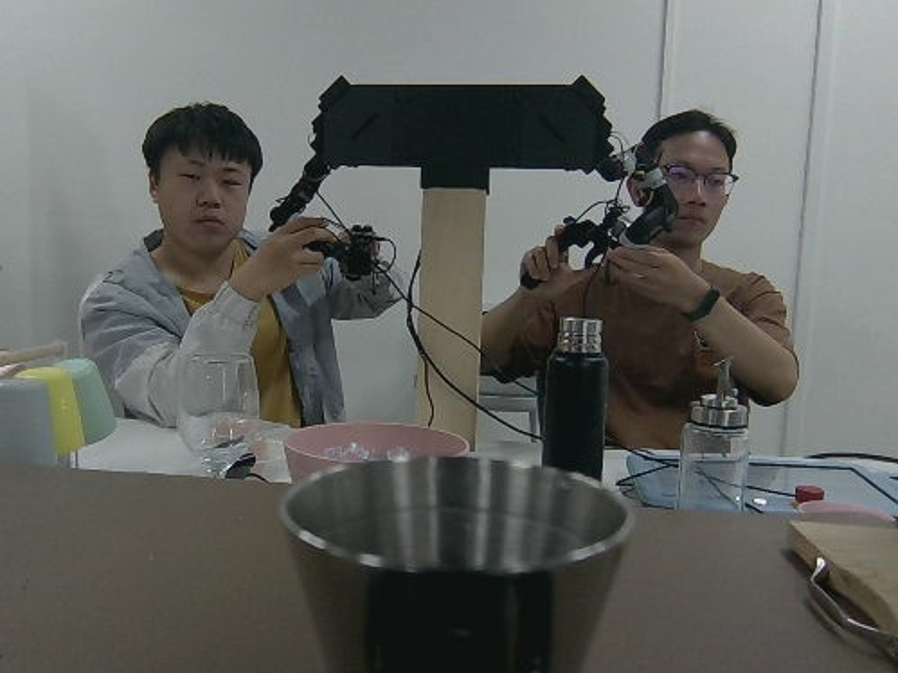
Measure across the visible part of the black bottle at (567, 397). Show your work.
True span ≈ 6.7 cm
Edges: (545, 396), (604, 399)
Apparent span = √((604 − 545)² + (399 − 396)²) = 59 px
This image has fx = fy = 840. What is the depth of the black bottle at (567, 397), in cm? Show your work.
Depth = focal length × true span ÷ apparent span = 840 × 6.7 ÷ 59 = 95.4 cm
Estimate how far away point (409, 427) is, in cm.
96.3
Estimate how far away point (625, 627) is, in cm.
43.8
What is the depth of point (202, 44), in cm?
248.4
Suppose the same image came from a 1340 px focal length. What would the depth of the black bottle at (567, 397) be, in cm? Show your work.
Depth = focal length × true span ÷ apparent span = 1340 × 6.7 ÷ 59 = 152.2 cm
